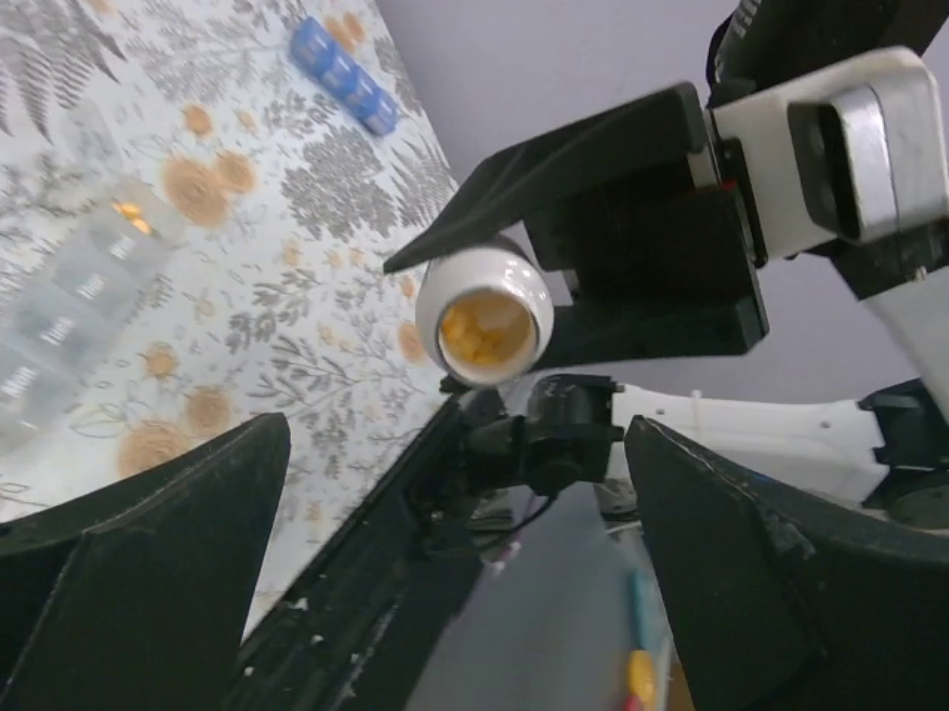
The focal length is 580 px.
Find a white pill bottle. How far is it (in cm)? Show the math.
Location: (482, 304)
Edges: (459, 250), (510, 378)
Span in the image = √((510 − 459)² + (378 − 250)²) = 138 px
Physical span ≈ 4.8 cm
Depth = focal length × physical span ÷ span in the image = 580 × 4.8 ÷ 138 = 20.2 cm
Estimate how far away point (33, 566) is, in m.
0.062
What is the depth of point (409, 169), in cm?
59.9
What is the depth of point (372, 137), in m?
0.556
